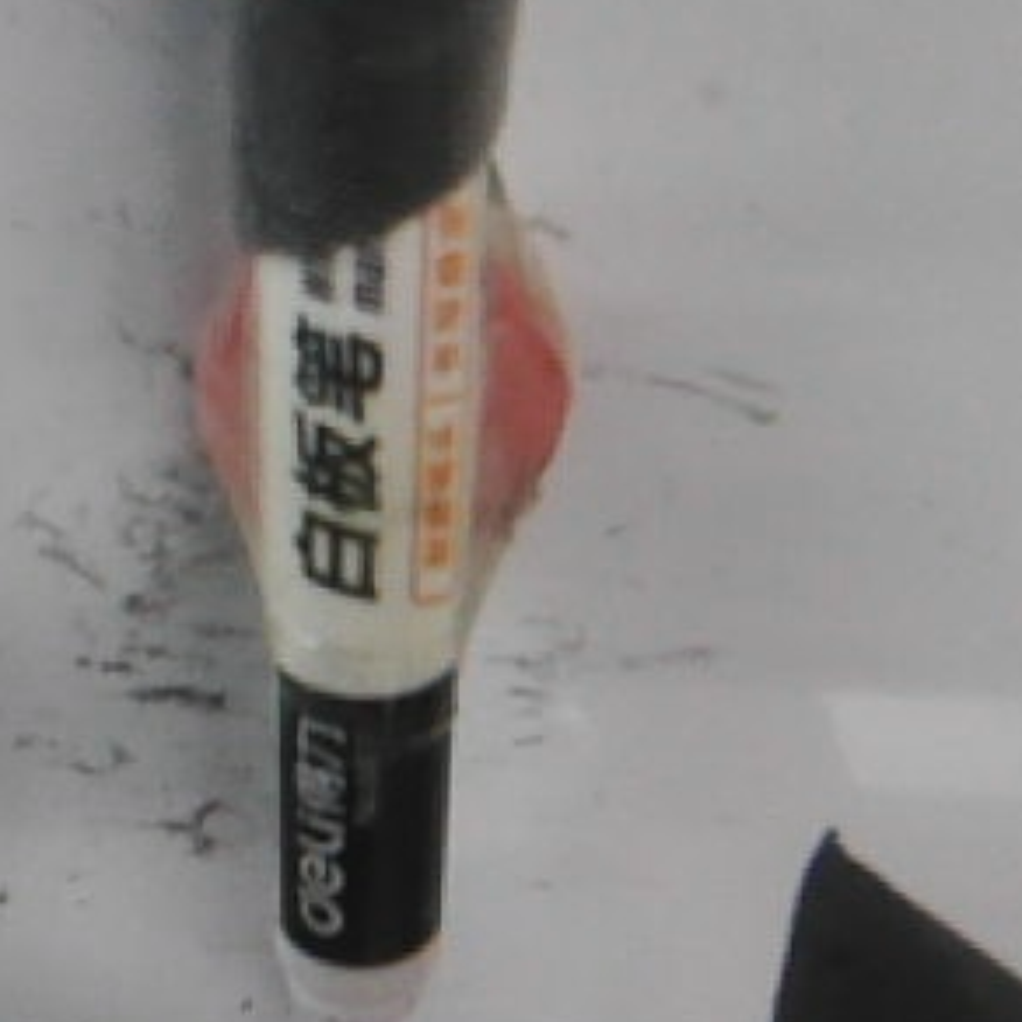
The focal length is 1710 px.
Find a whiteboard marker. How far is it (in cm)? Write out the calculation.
Pixel: (355, 649)
Edge pixels: (229, 497), (533, 497)
Size in pixels = 533 - 229 = 304 px
Actual size ≈ 2.4 cm
Depth = focal length * actual size / size in pixels = 1710 * 2.4 / 304 = 13.5 cm
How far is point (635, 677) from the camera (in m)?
0.160
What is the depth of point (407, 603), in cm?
12.4
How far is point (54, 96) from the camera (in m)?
0.132
